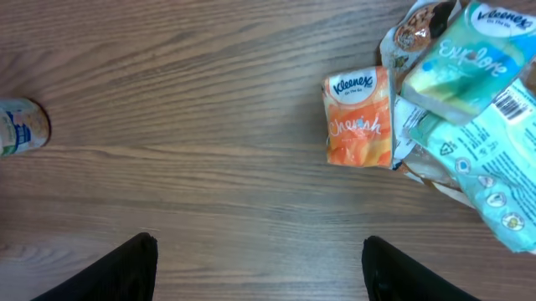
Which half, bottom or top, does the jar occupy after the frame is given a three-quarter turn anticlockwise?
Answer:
Top
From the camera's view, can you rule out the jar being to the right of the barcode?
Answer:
Yes
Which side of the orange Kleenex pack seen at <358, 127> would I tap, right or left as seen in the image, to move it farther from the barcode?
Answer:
Right
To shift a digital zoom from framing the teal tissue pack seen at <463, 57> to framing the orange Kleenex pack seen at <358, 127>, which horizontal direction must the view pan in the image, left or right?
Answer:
Left
